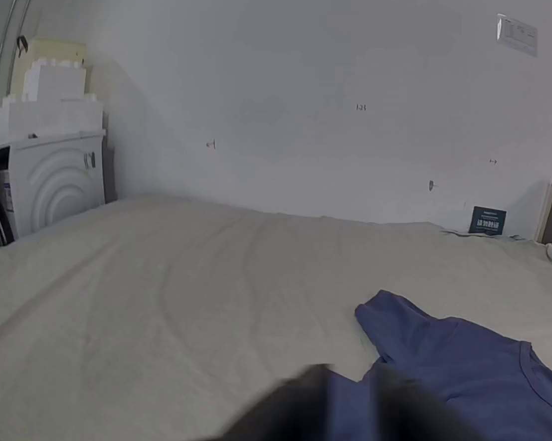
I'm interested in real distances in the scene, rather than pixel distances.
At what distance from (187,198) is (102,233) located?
0.531 m

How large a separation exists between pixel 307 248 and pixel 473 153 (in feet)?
2.740

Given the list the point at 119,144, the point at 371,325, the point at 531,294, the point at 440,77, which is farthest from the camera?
the point at 119,144

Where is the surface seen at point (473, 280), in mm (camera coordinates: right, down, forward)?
(491, 149, 575)

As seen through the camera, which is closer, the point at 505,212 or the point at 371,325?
the point at 371,325

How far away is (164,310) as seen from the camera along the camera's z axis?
0.486 metres

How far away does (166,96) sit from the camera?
4.141 feet

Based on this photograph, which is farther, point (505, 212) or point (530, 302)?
point (505, 212)

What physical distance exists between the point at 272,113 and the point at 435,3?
0.857 m

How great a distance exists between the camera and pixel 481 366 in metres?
0.312

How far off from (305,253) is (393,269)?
23.2 cm

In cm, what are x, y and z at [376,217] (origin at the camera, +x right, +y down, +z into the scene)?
(42.2, -1.8, 114.5)

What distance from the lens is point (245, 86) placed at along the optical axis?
115.5cm

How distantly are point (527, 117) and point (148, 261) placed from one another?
150.1 centimetres

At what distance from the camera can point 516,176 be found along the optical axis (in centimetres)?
91.9

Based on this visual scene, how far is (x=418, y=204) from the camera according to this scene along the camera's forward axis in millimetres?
1083

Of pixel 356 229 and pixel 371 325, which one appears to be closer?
pixel 371 325

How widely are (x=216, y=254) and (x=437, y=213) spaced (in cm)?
91.6

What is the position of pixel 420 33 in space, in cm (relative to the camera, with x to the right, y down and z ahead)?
(53.3, -79.9, 89.8)

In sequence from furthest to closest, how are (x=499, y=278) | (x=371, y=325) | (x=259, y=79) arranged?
(x=259, y=79) > (x=499, y=278) > (x=371, y=325)

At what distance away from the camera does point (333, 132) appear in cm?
110.6

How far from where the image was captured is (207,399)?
0.310m

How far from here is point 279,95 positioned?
1127 millimetres
